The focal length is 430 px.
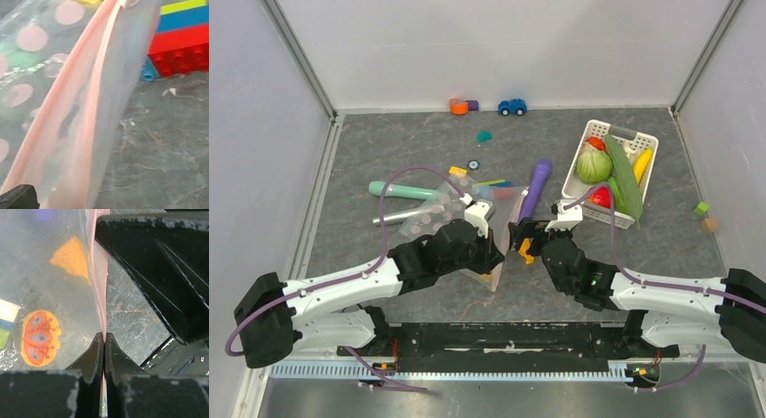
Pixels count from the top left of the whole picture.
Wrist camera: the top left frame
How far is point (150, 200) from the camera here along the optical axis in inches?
12.14

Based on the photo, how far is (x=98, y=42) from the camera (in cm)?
14.4

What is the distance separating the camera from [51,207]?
0.153m

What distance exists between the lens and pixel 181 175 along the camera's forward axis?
307 mm

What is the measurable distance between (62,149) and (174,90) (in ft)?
0.702

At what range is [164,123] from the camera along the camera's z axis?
338mm

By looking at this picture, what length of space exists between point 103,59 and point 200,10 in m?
0.216

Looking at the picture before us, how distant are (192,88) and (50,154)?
0.705 feet

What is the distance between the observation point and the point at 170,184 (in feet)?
1.008

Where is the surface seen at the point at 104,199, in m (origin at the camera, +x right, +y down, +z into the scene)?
(0.001, 0.073, 0.327)

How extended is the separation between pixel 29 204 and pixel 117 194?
0.621 ft

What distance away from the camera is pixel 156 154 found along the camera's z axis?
0.326 m

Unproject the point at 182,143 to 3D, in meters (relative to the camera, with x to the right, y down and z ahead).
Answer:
(0.060, 0.030, 0.321)

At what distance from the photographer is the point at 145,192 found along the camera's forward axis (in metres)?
0.314

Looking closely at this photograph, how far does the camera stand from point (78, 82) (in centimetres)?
14.5

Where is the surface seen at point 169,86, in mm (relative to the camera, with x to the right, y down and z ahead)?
(55, -14, 354)
